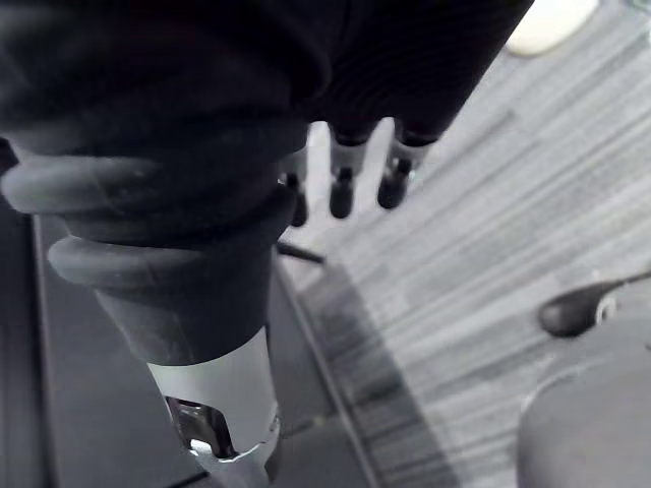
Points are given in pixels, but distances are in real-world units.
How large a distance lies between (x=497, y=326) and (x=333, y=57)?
608 millimetres

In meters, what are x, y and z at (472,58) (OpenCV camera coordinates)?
(0.037, -0.047, 0.073)

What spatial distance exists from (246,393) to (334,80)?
0.08 metres

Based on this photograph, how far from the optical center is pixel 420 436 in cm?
60.3

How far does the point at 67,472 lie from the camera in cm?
20.1

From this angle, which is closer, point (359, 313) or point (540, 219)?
point (540, 219)

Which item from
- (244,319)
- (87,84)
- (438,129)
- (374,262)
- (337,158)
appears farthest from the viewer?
(374,262)

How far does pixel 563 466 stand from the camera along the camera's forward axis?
132 millimetres

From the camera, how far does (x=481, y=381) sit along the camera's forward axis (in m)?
0.56

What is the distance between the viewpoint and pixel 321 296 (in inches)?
30.52

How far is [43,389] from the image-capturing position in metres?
0.22

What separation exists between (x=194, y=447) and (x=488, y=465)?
645 mm

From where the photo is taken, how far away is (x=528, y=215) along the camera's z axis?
0.54m

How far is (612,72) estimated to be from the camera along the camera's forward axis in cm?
49.4

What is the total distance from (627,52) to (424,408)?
2.340ft

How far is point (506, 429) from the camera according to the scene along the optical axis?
1.719 ft

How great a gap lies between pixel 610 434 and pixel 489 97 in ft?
2.12

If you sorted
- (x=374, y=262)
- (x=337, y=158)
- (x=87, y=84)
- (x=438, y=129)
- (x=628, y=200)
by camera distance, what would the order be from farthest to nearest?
(x=374, y=262)
(x=628, y=200)
(x=337, y=158)
(x=438, y=129)
(x=87, y=84)

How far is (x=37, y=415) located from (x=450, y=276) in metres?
0.61

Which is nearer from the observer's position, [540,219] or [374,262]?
[540,219]

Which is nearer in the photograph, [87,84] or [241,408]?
[87,84]

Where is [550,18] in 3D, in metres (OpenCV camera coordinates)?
(0.427, -0.437, 0.549)

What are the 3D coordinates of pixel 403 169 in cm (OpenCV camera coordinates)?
(4.2, -4.3, 15.0)
